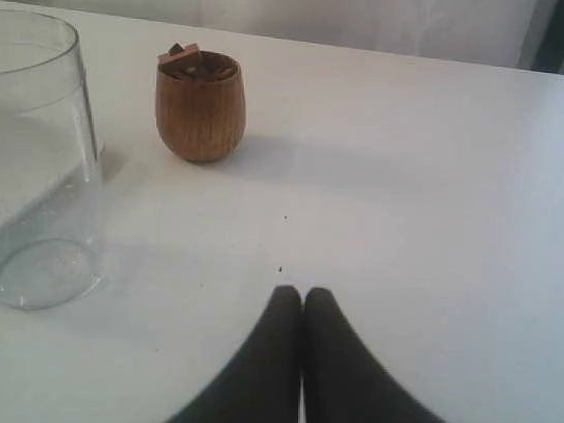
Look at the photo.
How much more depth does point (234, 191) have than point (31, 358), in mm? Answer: 141 mm farther.
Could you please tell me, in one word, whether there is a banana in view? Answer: No
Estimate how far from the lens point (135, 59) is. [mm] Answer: Close to 638 mm.
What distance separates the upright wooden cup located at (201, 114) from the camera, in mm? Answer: I'd estimate 405 mm.
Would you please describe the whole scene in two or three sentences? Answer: A pale, mostly empty tabletop fills the view, with a clear transparent container partly visible at the left edge. Behind it stands a brown wooden cup holding brown pieces. The dark tips of the gripper reach in from the bottom of the photo.
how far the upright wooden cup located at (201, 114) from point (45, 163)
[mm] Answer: approx 161 mm
